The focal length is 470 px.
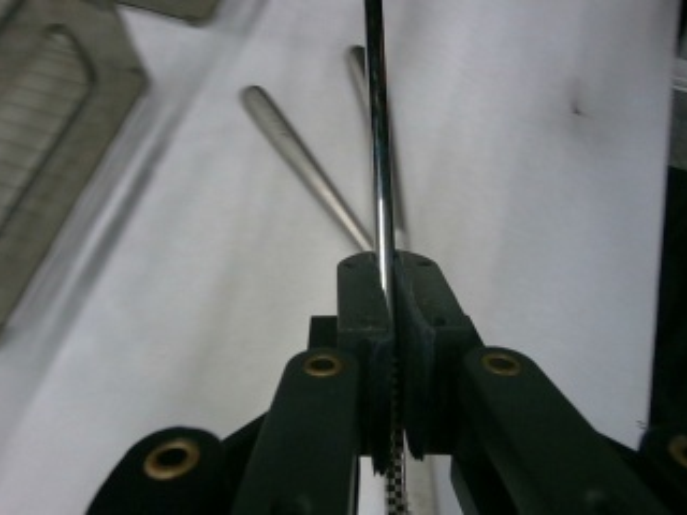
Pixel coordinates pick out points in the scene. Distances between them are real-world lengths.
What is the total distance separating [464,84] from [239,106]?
0.374 ft

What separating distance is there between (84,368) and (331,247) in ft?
0.356

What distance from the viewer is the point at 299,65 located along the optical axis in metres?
0.239

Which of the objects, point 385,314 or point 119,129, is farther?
point 119,129

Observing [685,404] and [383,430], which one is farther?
[685,404]

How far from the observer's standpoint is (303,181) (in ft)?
0.700

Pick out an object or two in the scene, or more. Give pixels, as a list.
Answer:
- chopstick (381, 162)

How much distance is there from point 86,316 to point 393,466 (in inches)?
6.12

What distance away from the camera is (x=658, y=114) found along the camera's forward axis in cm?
23.1

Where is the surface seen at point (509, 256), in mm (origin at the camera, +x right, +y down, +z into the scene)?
(72, 0, 201)

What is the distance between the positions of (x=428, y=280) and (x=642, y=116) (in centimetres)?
20.4

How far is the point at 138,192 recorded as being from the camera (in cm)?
21.0

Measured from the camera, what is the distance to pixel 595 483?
0.050 m

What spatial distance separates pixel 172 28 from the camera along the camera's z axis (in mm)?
248

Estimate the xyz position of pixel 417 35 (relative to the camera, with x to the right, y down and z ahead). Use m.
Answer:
(0.040, -0.119, 0.249)

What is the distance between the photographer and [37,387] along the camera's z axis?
6.97 inches

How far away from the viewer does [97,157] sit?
208mm

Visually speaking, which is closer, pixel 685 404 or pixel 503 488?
pixel 503 488
